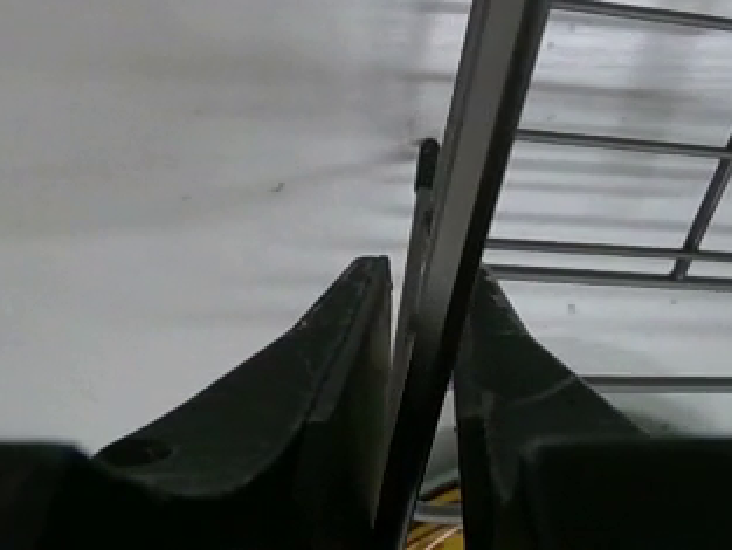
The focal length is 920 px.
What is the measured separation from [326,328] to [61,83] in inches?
4.72

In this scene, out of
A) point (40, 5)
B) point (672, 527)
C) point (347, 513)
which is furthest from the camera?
point (40, 5)

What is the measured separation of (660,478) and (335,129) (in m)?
0.185

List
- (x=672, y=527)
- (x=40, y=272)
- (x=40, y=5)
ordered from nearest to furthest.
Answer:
(x=672, y=527) → (x=40, y=5) → (x=40, y=272)

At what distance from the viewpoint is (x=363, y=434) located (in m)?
0.113

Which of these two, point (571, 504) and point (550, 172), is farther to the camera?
point (550, 172)

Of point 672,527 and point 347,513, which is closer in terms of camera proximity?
point 672,527

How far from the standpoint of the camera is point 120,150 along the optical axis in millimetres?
234

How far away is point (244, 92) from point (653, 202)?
103 mm

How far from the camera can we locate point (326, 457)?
84mm

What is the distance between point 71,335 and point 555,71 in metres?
0.163

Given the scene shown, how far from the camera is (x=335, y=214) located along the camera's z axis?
0.230 metres

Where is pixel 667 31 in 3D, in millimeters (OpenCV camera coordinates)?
(66, -53, 192)

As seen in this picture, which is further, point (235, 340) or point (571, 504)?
point (235, 340)

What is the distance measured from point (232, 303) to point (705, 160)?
135mm

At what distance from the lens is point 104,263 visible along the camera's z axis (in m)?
0.261

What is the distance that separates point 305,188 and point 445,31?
5.3 centimetres

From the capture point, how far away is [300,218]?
0.758 feet

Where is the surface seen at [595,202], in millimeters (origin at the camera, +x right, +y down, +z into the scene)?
(56, -18, 223)

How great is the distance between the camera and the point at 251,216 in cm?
23.9

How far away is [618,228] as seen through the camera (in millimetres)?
229

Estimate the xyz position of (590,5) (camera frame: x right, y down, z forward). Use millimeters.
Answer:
(47, -57, 186)

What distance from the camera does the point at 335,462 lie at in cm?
9.1
